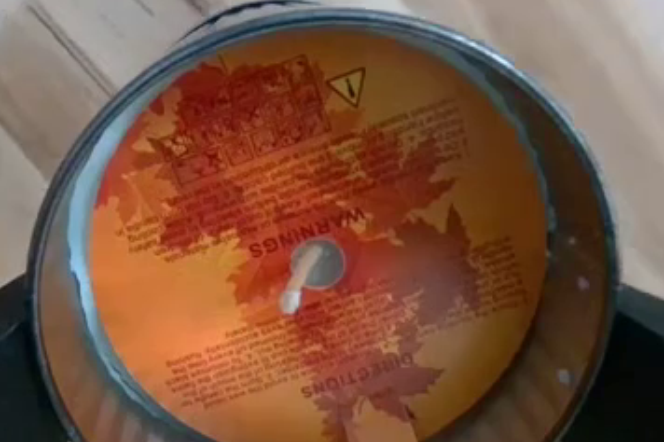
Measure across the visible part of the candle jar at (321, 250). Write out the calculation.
True span ≈ 7.3 cm
Edge pixels: (32, 250), (614, 250)
Span in the image = 614 − 32 = 582 px
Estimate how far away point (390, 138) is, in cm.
8.4
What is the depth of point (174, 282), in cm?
8.9
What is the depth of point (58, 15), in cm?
20.3
